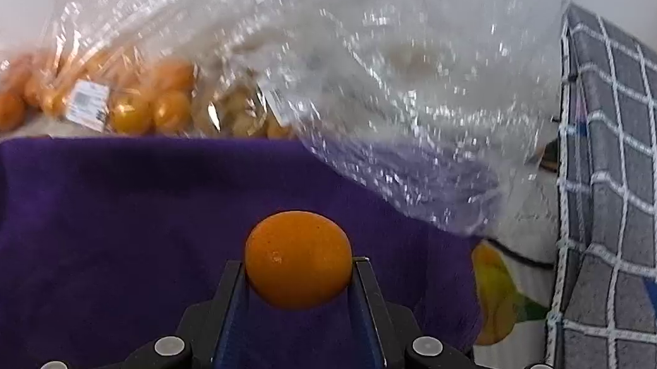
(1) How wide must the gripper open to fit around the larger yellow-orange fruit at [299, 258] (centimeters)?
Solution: Roughly 3.2 centimeters.
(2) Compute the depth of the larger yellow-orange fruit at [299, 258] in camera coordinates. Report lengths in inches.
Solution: Roughly 4.3 inches.
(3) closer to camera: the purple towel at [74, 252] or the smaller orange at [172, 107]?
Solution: The purple towel.
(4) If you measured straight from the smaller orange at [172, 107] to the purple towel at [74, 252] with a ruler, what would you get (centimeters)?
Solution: Roughly 13.3 centimeters.
